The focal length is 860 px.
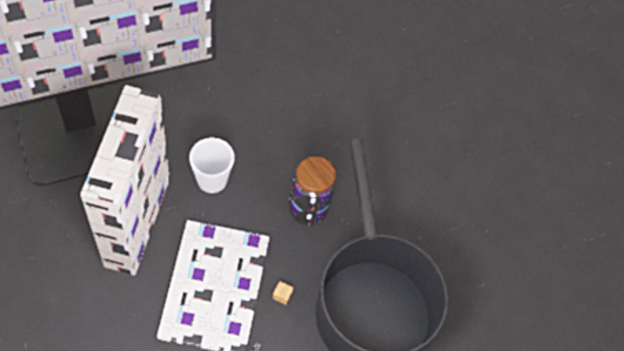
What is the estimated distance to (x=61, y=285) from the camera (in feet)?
4.697

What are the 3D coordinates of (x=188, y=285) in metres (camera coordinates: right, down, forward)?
(-0.209, 0.185, 1.441)

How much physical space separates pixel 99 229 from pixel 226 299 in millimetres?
259

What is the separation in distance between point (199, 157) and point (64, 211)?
0.834 ft

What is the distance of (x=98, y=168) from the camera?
3.994 feet

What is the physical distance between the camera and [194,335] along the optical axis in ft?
4.606

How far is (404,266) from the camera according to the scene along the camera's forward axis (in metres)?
1.475

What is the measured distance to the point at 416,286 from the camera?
1.490 metres

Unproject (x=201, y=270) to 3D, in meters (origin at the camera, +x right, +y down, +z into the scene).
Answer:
(-0.187, 0.161, 1.455)

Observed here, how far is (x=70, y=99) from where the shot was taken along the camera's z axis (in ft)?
4.806

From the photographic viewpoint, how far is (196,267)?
1456 mm

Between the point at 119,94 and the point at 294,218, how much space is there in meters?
0.407

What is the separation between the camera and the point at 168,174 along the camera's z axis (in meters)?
1.545
